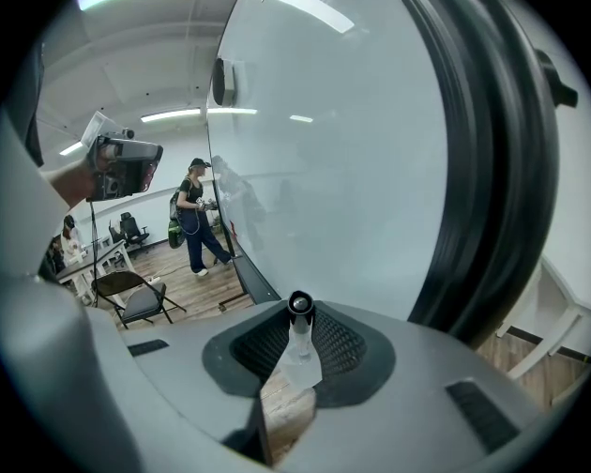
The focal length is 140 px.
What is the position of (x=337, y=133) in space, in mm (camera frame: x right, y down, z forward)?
(26, -64, 75)

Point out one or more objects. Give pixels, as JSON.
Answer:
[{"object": "marker", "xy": [298, 328]}]

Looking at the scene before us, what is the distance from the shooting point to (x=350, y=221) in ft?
0.294

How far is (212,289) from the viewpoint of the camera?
63.26 inches

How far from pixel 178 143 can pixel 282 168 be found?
4.809 metres

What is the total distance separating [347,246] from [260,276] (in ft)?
1.086

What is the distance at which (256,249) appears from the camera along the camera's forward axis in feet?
1.101

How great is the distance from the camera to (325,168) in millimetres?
92

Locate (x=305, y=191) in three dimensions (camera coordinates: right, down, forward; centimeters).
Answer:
(0.9, -3.9, 12.0)

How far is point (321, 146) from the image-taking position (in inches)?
3.51

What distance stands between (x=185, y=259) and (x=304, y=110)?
320.7cm

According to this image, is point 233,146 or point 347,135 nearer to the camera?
point 347,135

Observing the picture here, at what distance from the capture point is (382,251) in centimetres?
7.5

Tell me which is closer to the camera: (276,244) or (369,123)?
(369,123)

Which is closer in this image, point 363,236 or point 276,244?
point 363,236

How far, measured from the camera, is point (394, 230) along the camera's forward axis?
6.5cm

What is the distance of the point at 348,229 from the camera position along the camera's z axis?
0.304 feet
